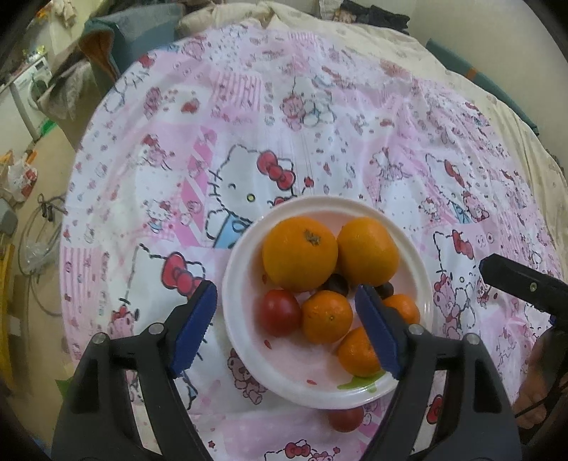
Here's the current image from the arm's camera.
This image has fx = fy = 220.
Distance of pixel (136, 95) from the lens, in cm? 21.3
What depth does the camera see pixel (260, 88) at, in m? 0.319
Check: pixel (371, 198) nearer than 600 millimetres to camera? yes
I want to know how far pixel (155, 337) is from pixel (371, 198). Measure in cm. 24.8
